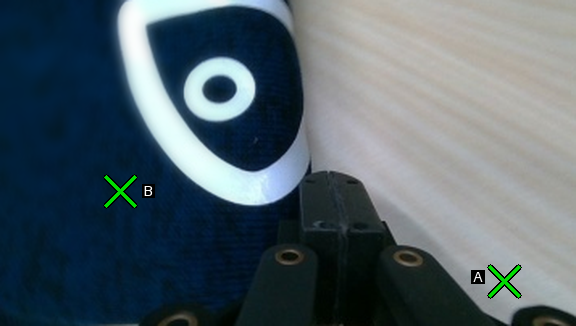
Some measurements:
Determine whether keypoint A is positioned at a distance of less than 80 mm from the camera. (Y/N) N
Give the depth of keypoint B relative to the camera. ~120 mm
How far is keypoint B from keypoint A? ~130 mm
